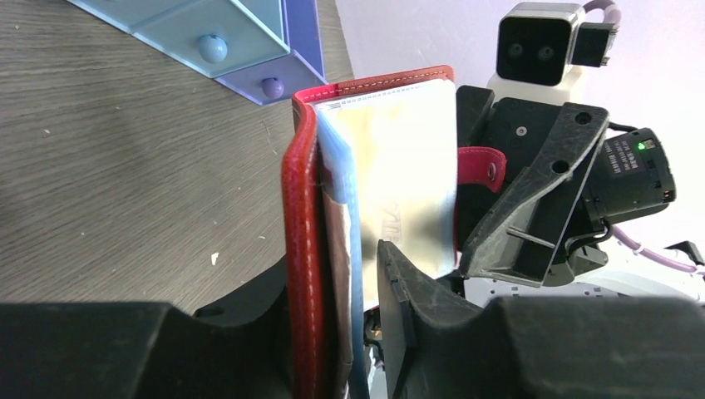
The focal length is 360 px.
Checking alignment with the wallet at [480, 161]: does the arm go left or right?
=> right
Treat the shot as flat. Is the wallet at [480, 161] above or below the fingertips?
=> above
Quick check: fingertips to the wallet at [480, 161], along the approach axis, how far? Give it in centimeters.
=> 5.2 centimeters
